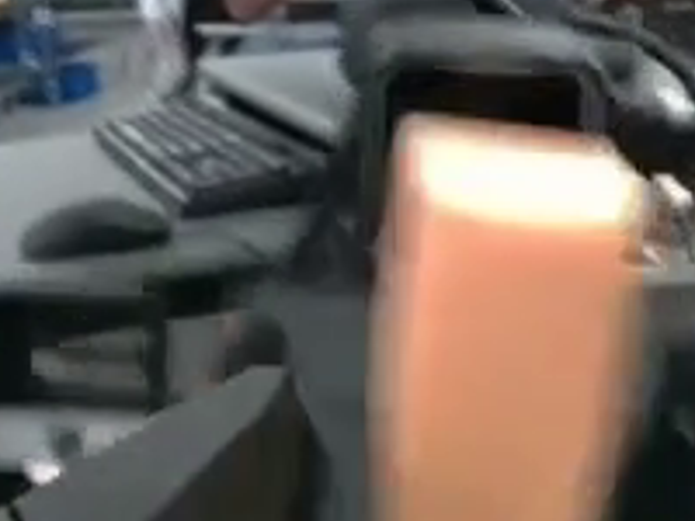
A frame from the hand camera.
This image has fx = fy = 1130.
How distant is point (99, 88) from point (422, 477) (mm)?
5623 mm
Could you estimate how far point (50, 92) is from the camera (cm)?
545.5 cm
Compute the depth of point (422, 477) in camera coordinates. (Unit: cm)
10.5 cm
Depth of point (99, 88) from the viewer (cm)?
554.0 cm
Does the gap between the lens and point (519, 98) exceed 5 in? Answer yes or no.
yes
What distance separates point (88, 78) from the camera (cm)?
553.7 cm
